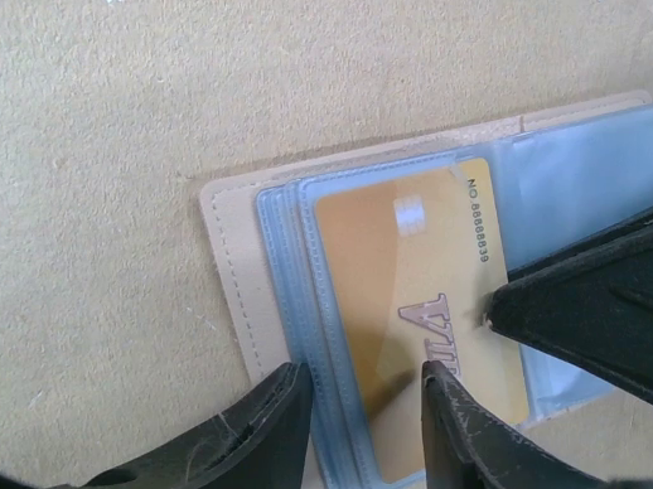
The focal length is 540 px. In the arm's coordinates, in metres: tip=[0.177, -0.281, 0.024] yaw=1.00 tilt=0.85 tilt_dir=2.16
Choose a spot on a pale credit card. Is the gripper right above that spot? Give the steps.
Pale credit card: pixel (409, 227)
Where the gripper would land: (360, 371)
Error right in the picture ≈ 0.013 m
Error up in the picture ≈ 0.041 m
Picture right, in the arm's axes = (cos(yaw), sin(yaw)) = (cos(1.00), sin(1.00)) = (0.540, 0.841)
Picture up, in the arm's axes = (-sin(yaw), cos(yaw)) = (-0.841, 0.540)
Move = error right · picture right + error up · picture up = 0.013 · (0.540, 0.841) + 0.041 · (-0.841, 0.540) = (-0.027, 0.033) m
Target = tip + move = (0.177, -0.281) + (-0.027, 0.033) = (0.150, -0.248) m
Distance to move = √((-0.027)² + 0.033²) = 0.043 m
Lined up (within 0.02 m)? 0.043 ≥ 0.02, so no
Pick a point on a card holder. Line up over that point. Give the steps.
Card holder: pixel (583, 173)
Where the gripper would land: (360, 371)
Error right in the picture ≈ 0.073 m
Error up in the picture ≈ 0.059 m
Picture right, in the arm's axes = (cos(yaw), sin(yaw)) = (cos(1.00), sin(1.00)) = (0.540, 0.841)
Picture up, in the arm's axes = (-sin(yaw), cos(yaw)) = (-0.841, 0.540)
Move = error right · picture right + error up · picture up = 0.073 · (0.540, 0.841) + 0.059 · (-0.841, 0.540) = (-0.010, 0.093) m
Target = tip + move = (0.177, -0.281) + (-0.010, 0.093) = (0.167, -0.188) m
Distance to move = √((-0.010)² + 0.093²) = 0.094 m
Lined up already (within 0.02 m)? 0.094 ≥ 0.02, so no
